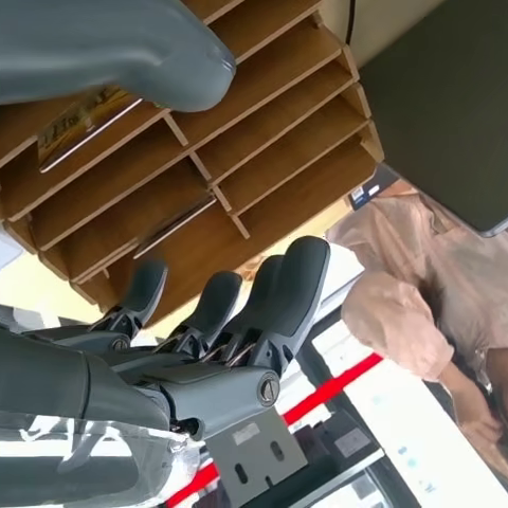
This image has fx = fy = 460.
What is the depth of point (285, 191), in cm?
30.0
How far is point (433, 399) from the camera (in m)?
3.157
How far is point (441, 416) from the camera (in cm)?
310.2
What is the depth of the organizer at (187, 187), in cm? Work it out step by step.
Physical size ≈ 20.4 cm
Opposite edges: (17, 240), (354, 65)
Size in pixels = √((354 - 17)² + (240 - 65)²) = 380 px
Distance from the camera = focal length · physical size / size in pixels = 460 · 20.4 / 380 = 24.7 cm
